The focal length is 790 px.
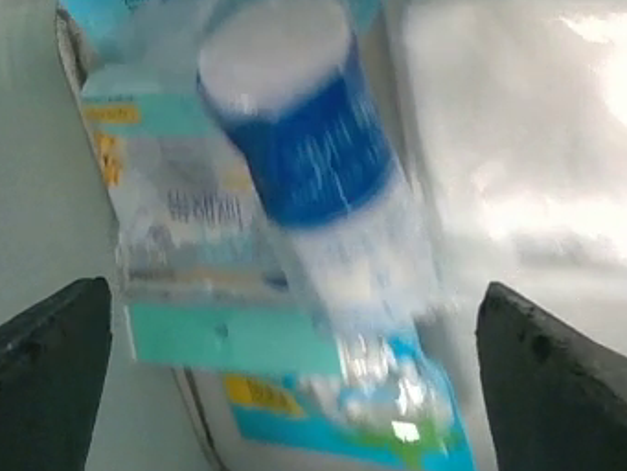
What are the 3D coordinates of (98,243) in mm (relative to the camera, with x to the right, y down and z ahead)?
(-67, 2, 244)

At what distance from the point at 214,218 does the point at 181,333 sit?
49 millimetres

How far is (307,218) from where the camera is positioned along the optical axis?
0.161 meters

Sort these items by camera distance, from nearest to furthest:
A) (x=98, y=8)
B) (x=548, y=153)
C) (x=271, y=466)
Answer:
(x=548, y=153) → (x=98, y=8) → (x=271, y=466)

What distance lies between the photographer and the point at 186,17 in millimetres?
199

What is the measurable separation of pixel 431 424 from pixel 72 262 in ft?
0.385

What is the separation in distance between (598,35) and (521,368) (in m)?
0.090

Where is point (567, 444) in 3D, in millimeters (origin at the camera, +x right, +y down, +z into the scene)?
(31, 25, 98)

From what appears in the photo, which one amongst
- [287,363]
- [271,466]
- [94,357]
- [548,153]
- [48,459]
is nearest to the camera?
[48,459]

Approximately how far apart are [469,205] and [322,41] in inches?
2.90

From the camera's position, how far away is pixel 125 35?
8.26 inches

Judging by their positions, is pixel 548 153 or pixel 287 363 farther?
pixel 287 363

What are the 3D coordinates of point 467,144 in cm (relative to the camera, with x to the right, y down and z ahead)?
(3.7, -2.2, 19.1)

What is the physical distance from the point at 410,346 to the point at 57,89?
0.126 meters

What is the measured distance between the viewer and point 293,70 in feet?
0.459

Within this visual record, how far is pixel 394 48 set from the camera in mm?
192

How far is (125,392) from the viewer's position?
0.845ft

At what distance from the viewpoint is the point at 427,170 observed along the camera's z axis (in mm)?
197

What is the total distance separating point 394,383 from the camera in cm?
23.6

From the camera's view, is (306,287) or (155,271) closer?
(306,287)

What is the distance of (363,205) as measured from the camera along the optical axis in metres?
0.162

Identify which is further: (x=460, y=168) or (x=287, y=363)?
(x=287, y=363)

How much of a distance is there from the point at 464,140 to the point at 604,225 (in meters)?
0.040
